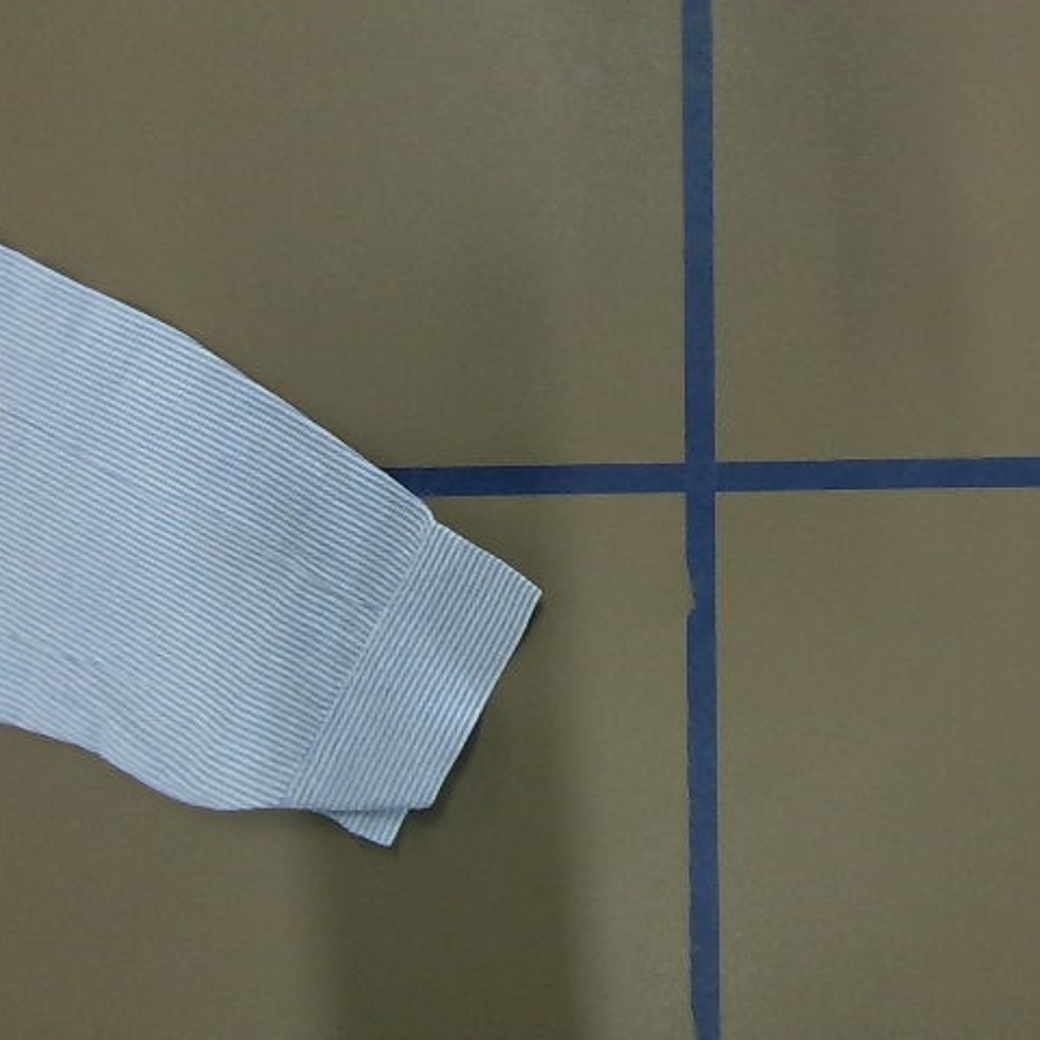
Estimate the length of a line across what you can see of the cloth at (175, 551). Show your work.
True size: about 13.3 cm
Endpoints: (82, 746), (257, 383)
Size in the image = sqrt((257 - 82)^2 + (746 - 383)^2) = 403 px
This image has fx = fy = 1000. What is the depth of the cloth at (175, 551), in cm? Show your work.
Depth = focal length * true size / size in the image = 1000 * 13.3 / 403 = 33.0 cm
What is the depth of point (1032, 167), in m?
0.324
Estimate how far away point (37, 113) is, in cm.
33.6
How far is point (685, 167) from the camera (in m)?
0.328
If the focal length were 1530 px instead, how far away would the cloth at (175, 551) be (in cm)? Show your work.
Depth = focal length * true size / size in the image = 1530 * 13.3 / 403 = 50.5 cm
